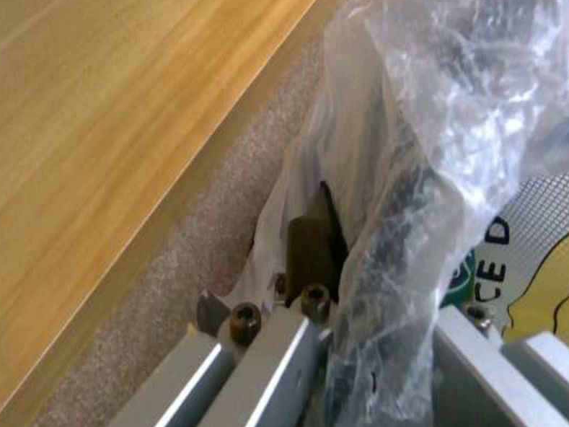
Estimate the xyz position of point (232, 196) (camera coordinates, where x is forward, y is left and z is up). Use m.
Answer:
(0.351, 0.051, 0.013)

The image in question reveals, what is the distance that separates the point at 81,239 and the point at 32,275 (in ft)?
0.095

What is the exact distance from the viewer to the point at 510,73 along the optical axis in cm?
9.2

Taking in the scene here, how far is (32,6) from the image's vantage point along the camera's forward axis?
24.7cm

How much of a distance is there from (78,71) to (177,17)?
0.077 m

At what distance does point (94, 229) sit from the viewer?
224 millimetres

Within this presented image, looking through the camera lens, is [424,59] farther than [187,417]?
Yes

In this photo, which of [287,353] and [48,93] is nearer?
[287,353]

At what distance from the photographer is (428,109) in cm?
9.4

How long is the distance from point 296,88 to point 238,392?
34.7 cm

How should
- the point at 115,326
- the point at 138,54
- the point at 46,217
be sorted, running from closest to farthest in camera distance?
1. the point at 46,217
2. the point at 138,54
3. the point at 115,326

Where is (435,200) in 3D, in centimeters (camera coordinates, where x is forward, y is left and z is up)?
(8.7, -3.8, 0.2)

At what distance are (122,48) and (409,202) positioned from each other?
239mm

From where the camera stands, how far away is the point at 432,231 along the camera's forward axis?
0.087 meters

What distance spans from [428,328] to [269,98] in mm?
321

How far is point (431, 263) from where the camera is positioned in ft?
0.285

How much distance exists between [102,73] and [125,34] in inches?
1.16

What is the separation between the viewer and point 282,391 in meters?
0.081

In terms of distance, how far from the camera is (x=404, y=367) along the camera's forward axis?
8.6 cm

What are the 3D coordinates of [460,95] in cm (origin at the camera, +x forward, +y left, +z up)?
(9.3, -4.8, 2.4)

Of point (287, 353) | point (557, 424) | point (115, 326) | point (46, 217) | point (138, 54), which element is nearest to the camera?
point (557, 424)

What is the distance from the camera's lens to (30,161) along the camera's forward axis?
0.223 meters

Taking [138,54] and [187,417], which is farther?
[138,54]
